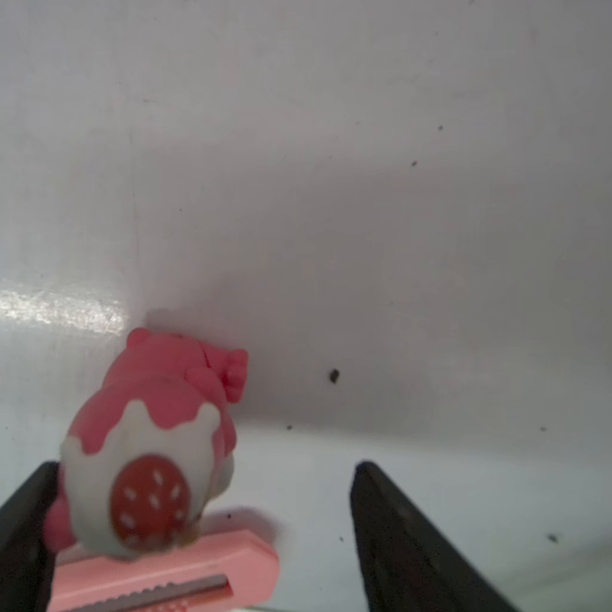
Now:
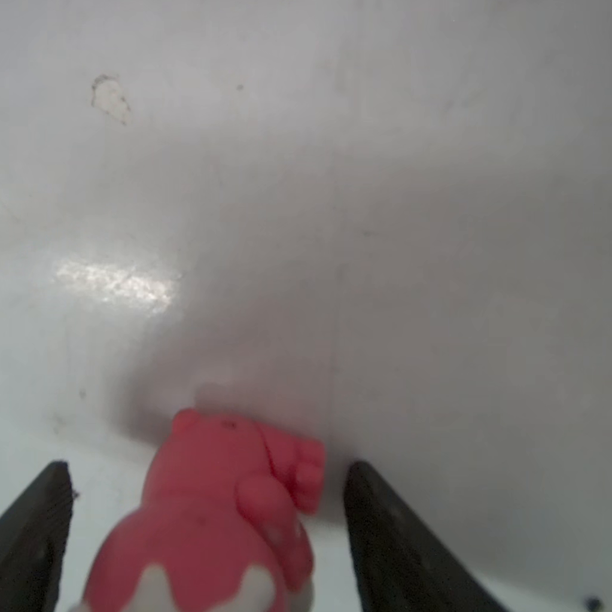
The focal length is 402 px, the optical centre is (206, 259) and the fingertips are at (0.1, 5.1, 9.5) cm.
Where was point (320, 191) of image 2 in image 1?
[109, 70]
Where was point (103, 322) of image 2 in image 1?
out of view
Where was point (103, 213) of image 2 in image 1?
out of view
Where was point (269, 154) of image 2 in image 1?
[67, 42]
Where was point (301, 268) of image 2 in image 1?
[103, 136]
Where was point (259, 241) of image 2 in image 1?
[69, 116]
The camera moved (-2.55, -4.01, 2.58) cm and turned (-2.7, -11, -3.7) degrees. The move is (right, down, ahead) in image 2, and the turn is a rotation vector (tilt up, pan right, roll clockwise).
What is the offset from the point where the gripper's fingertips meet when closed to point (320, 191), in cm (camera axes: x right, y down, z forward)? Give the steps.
Same point in image 1: (109, 70)
Lens distortion: small, but non-square pixels can throw off triangulation
Depth ≈ 8.2 cm
Right of the camera = (x - centre x) · depth / focal length = (320 - 206) · 8.2 / 402 = 2.3 cm
Down from the camera = (y - centre y) · depth / focal length = (191 - 259) · 8.2 / 402 = -1.4 cm
Offset = (right, down, depth) - fingertips = (2.3, -1.4, 8.2) - (0.1, 5.1, 9.5) = (2.2, -6.5, -1.3) cm
Would the fingertips close on that exact spot? no
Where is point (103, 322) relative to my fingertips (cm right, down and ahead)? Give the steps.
Same point in image 1: out of view, so can't triangulate
Depth ≈ 10.4 cm
Right of the camera = (x - centre x) · depth / focal length = (103 - 206) · 10.4 / 402 = -2.7 cm
Down from the camera = (y - centre y) · depth / focal length = (322 - 259) · 10.4 / 402 = 1.6 cm
Offset = (right, down, depth) - fingertips = (-2.7, 1.6, 10.4) - (0.1, 5.1, 9.5) = (-2.8, -3.5, 0.9) cm
Would the fingertips close on that exact spot? no
